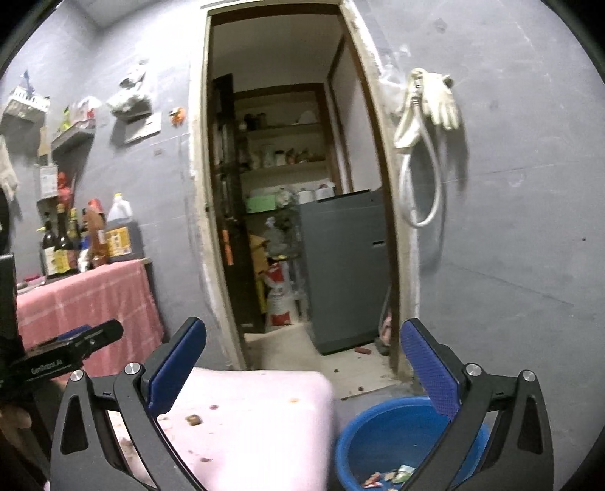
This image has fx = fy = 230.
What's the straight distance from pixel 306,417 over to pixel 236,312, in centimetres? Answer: 70.4 cm
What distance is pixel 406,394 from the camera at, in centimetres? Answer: 80.6 cm
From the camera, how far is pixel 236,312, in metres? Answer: 0.926 m
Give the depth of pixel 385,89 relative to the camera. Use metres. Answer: 0.648 m
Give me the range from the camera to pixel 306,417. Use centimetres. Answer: 27.8 cm
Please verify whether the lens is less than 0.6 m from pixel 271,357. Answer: No
